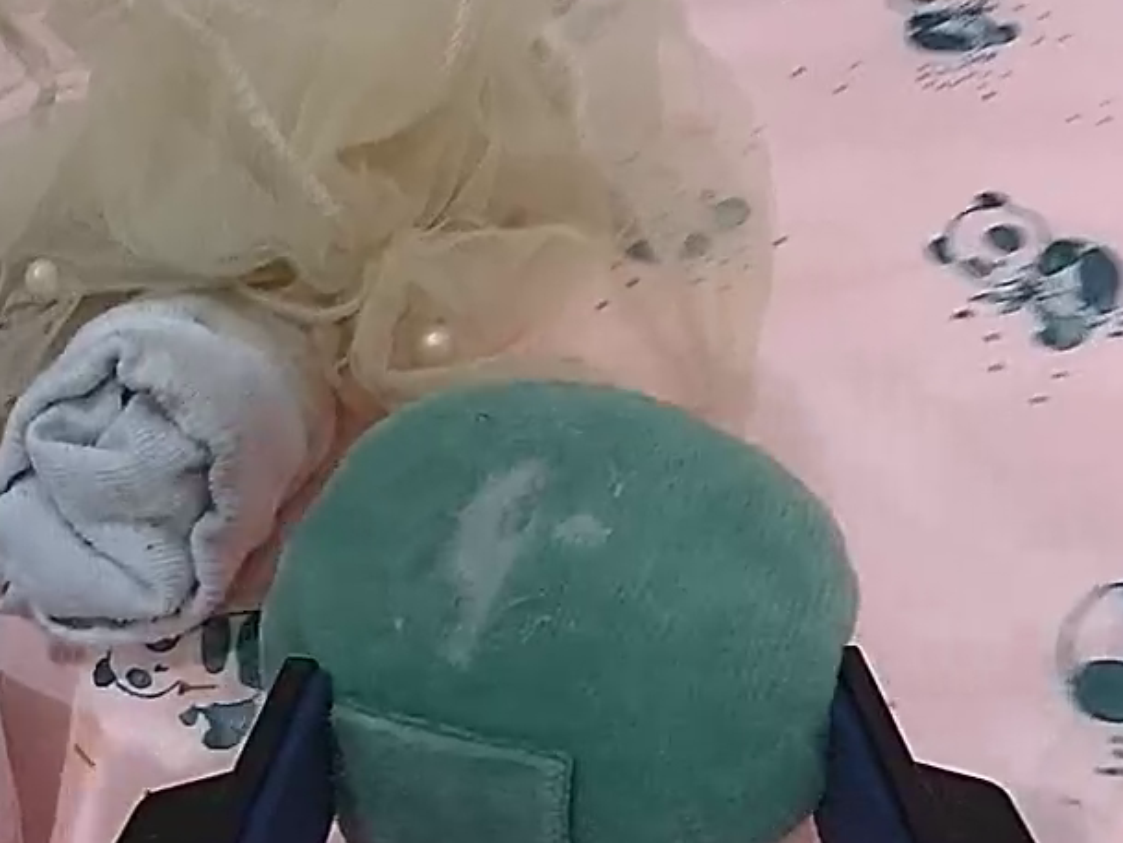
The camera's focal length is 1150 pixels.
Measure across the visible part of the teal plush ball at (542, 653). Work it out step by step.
True span ≈ 5.6 cm
Edge pixels: (338, 754), (828, 514)
Span in the image = √((828 − 338)² + (754 − 514)²) = 546 px
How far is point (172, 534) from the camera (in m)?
0.159
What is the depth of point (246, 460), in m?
0.160
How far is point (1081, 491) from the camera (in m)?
0.158
